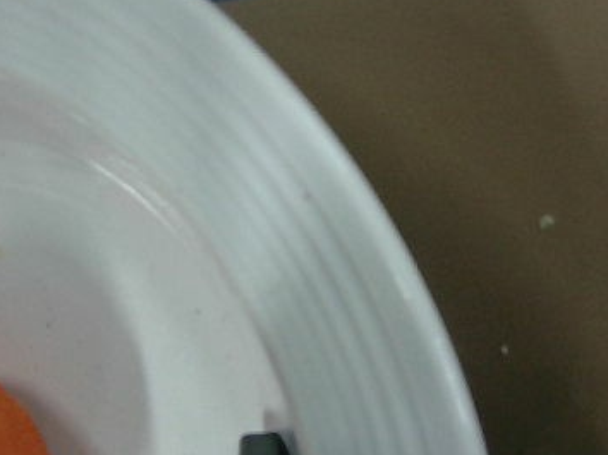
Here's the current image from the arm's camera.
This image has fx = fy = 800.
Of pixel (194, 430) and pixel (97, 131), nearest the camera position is pixel (97, 131).
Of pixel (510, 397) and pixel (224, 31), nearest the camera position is pixel (224, 31).
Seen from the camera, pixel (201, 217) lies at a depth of 0.120 meters.
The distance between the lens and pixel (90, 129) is 0.131 meters.
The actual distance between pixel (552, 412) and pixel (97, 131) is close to 0.089 meters.
